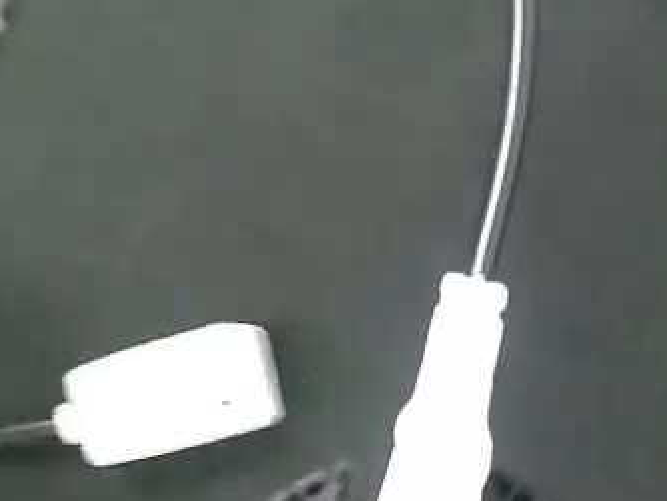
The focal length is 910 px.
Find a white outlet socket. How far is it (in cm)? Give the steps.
Location: (171, 393)
Edge pixels: (54, 425), (275, 366)
Size in the image = sqrt((275 - 54)^2 + (425 - 366)^2) = 229 px
Actual size: about 6.1 cm
Distance = focal length * actual size / size in the image = 910 * 6.1 / 229 = 24.2 cm
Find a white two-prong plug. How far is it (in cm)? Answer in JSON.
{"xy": [421, 473], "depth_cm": 11.7}
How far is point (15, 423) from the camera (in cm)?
26.1
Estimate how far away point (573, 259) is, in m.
0.253
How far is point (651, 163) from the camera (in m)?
0.252
